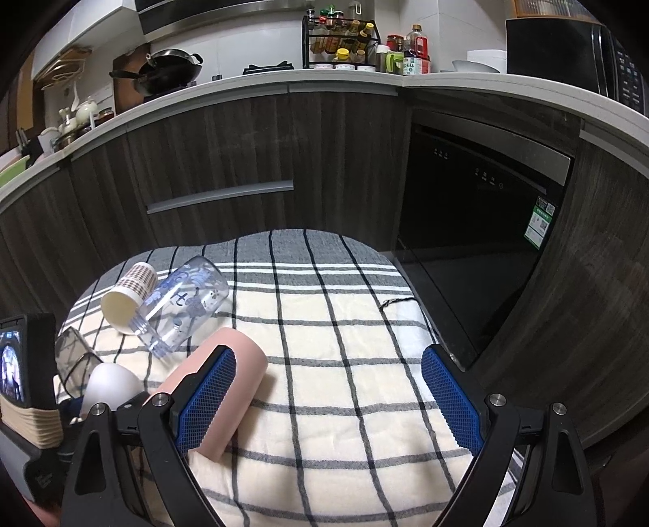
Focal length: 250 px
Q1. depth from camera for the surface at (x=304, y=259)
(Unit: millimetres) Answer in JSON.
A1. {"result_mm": 374}

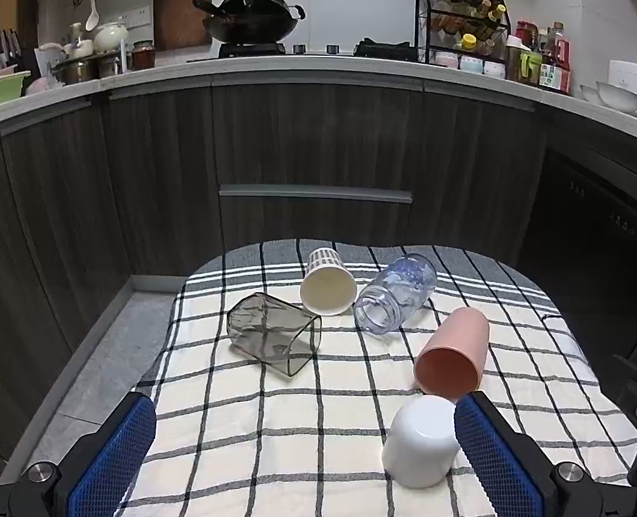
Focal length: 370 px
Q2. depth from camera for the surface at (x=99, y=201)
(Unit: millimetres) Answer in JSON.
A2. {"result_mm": 1020}

